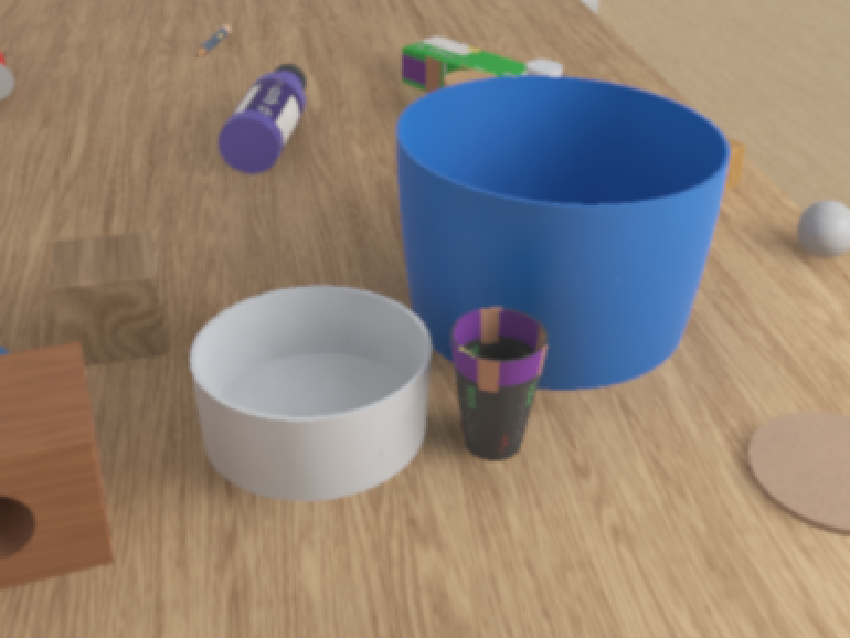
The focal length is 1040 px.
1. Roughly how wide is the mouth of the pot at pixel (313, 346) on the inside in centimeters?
About 11.0 centimeters
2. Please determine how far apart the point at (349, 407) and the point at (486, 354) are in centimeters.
About 7.6 centimeters
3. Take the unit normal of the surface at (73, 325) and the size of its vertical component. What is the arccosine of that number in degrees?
About 90°
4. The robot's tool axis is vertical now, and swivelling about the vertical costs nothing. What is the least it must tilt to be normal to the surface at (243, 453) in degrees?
About 87°
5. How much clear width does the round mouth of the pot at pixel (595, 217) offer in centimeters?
About 18.2 centimeters
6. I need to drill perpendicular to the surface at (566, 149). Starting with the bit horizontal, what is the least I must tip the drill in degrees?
About 4°
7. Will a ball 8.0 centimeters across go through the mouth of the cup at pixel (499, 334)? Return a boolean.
False
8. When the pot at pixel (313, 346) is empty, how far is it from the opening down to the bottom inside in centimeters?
About 4.0 centimeters
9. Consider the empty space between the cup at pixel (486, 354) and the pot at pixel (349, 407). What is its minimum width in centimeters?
About 1.2 centimeters
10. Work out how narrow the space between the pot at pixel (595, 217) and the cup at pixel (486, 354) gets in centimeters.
About 1.9 centimeters
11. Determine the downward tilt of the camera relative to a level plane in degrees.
About 33°
